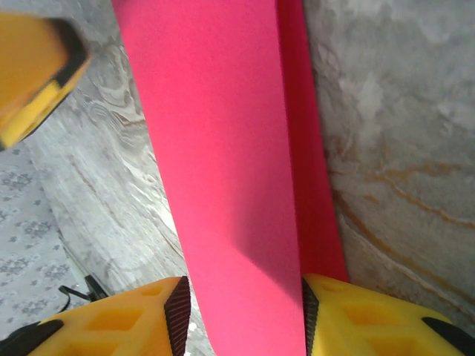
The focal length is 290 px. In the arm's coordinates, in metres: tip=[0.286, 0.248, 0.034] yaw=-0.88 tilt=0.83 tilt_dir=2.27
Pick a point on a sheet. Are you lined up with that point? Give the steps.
Sheet: pixel (223, 149)
Where the gripper would land, going straight down: (268, 268)
Offset right in the picture ~ -0.024 m
Offset up in the picture ~ 0.038 m
Picture right, in the arm's axes = (cos(yaw), sin(yaw)) = (cos(-0.88), sin(-0.88)) = (0.637, -0.771)
Picture up, in the arm's axes = (-sin(yaw), cos(yaw)) = (0.771, 0.637)
Move = offset right * picture right + offset up * picture up = -0.024 * (0.637, -0.771) + 0.038 * (0.771, 0.637) = (0.014, 0.043) m
Target = tip + move = (0.286, 0.248) + (0.014, 0.043) = (0.300, 0.291) m
Distance to move = sqrt(0.014**2 + 0.043**2) = 0.045 m
Lined up (within 0.02 m)? 0.045 >= 0.02, so no
